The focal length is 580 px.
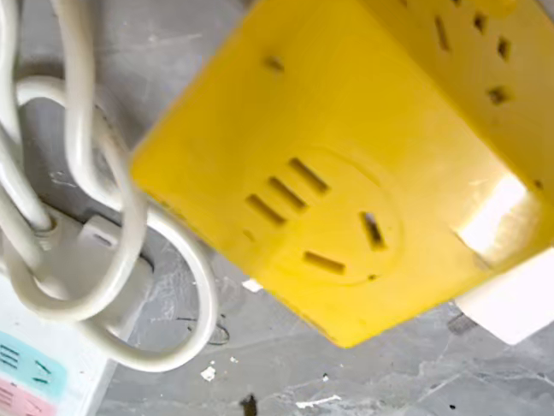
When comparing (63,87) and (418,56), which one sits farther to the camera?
(63,87)

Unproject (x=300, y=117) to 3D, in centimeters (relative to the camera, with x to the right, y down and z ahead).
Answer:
(0.4, -1.3, 8.8)

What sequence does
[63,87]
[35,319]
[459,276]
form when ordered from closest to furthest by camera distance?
1. [459,276]
2. [63,87]
3. [35,319]

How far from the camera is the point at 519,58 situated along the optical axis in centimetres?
9.7

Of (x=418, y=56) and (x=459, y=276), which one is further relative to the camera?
(x=459, y=276)

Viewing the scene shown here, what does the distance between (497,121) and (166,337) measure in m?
0.218

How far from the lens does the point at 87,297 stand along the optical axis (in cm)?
18.7

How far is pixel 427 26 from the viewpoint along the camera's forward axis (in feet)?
0.268

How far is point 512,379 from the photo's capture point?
0.684ft

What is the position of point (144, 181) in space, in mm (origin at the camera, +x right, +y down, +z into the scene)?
(-23, -5, 111)

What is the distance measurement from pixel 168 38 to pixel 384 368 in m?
0.144

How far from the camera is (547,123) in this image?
0.093 m

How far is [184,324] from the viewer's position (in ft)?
0.856

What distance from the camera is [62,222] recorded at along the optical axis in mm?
223

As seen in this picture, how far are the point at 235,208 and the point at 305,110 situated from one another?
0.027m

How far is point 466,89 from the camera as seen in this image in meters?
0.081

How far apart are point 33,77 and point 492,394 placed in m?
0.191

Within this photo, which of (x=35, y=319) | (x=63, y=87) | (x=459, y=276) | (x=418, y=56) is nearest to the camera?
(x=418, y=56)

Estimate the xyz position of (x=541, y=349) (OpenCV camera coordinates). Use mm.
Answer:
(93, 46, 193)

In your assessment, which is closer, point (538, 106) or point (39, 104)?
point (538, 106)

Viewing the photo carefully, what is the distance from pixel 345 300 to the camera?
0.370 feet

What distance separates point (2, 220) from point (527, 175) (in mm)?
174
